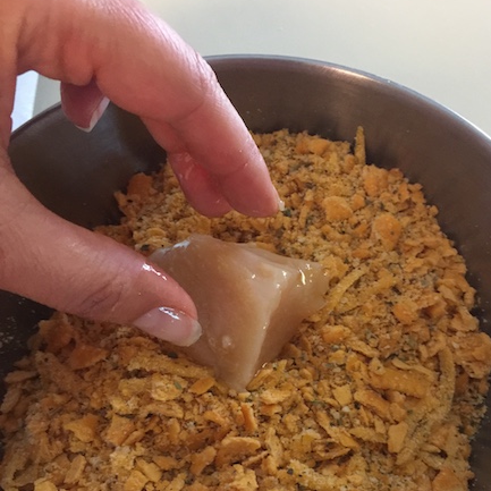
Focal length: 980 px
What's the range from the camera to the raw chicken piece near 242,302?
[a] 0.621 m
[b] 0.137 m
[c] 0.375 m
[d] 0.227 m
d
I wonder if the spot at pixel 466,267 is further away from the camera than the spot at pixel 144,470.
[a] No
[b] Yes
b
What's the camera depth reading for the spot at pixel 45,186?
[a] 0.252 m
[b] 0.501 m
a
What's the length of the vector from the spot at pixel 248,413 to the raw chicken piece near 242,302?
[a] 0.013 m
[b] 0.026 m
b
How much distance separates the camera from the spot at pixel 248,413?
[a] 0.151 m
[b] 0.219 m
b
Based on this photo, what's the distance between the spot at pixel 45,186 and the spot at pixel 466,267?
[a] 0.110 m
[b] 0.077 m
a
